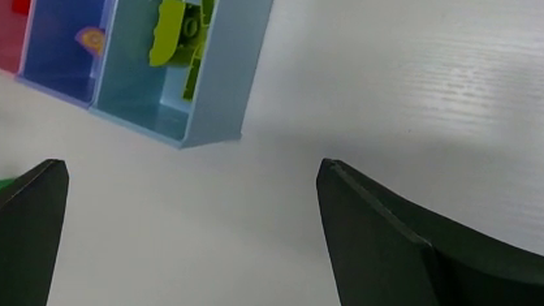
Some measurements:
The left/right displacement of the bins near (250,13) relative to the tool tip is 3.5 centimetres to the right.
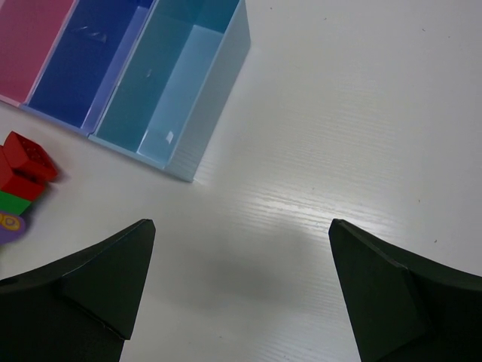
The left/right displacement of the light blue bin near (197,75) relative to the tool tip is 4.8 centimetres to the left.
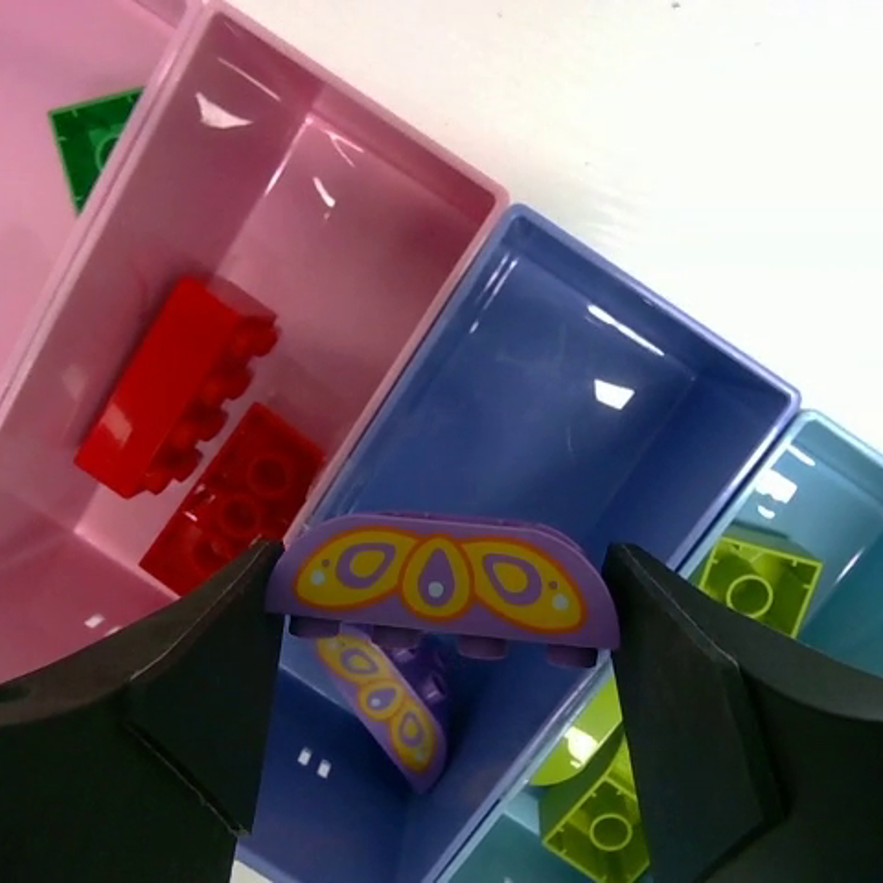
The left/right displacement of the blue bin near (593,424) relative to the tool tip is 4.5 centimetres to the right.
